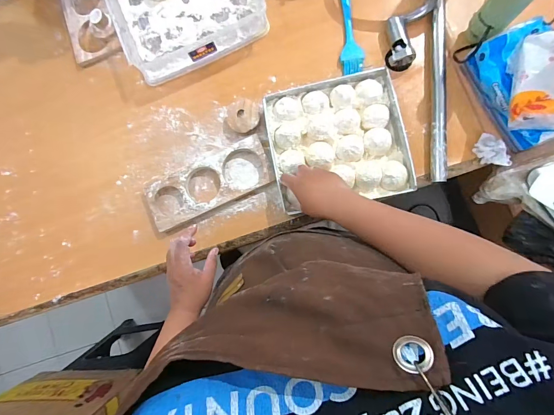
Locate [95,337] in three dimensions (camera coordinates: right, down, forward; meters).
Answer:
(-0.807, 0.576, 1.326)

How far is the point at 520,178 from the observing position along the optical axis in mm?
536

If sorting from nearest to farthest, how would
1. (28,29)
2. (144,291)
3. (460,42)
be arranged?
(460,42), (28,29), (144,291)

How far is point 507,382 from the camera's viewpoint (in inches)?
6.41

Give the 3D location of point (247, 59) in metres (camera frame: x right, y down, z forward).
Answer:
(-0.060, -0.297, 0.626)

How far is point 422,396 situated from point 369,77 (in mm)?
546

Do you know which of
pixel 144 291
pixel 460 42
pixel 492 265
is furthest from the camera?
pixel 144 291

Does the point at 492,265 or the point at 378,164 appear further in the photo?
the point at 378,164

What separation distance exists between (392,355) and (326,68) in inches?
21.90

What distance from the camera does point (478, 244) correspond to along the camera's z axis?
1.165 ft

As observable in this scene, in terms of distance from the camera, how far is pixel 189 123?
62.2cm

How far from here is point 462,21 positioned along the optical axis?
598 millimetres

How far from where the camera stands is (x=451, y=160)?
58.9 cm

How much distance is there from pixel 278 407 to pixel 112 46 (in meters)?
0.725

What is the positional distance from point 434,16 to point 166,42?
50.7cm

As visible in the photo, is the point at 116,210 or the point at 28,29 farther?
the point at 28,29

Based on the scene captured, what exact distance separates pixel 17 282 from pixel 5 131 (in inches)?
12.50

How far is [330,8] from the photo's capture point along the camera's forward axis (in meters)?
0.620

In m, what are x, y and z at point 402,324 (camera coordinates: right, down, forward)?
(0.073, 0.069, 0.191)

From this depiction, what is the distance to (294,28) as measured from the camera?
62.9 centimetres

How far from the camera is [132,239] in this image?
604mm

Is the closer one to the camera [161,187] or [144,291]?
[161,187]

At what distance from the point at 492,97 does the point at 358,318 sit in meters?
0.509
